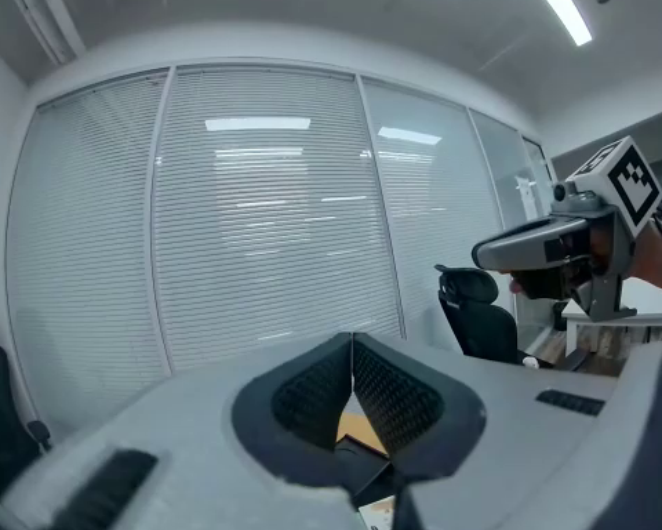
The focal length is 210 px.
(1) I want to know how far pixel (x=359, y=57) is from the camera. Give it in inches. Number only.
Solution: 38.6
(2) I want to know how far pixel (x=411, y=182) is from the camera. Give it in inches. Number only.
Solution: 42.1
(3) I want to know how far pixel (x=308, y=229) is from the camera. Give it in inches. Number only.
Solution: 36.1
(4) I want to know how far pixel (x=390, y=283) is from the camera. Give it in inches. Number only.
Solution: 40.4
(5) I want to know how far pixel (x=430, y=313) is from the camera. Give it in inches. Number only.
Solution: 43.0
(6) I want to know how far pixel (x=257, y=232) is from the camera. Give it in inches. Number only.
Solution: 33.8
